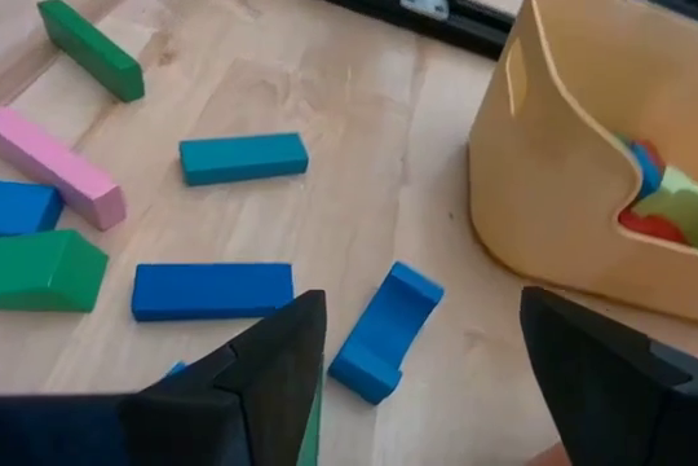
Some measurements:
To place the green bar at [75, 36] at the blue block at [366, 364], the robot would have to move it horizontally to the right in the image.
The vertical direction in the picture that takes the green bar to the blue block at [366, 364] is down.
